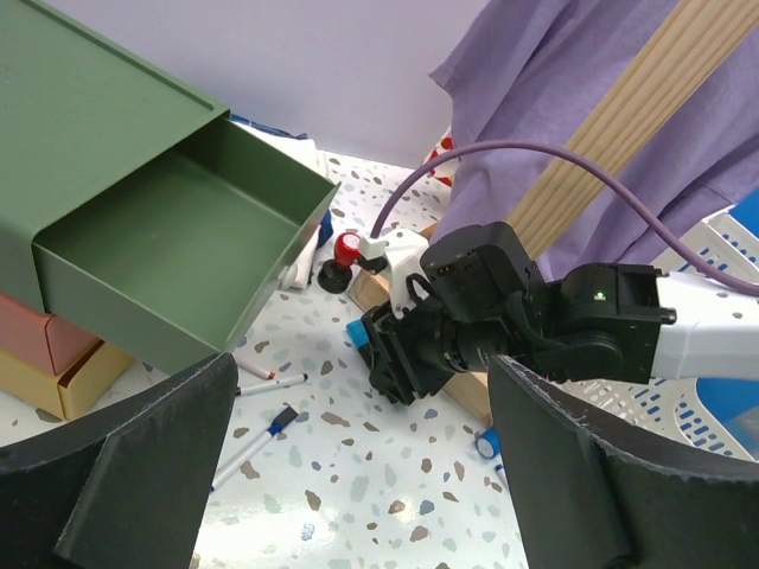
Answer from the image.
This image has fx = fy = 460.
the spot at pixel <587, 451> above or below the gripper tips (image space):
below
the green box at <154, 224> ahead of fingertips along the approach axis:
18.4 cm
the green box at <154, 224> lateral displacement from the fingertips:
16.3 cm left
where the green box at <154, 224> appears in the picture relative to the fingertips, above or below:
above
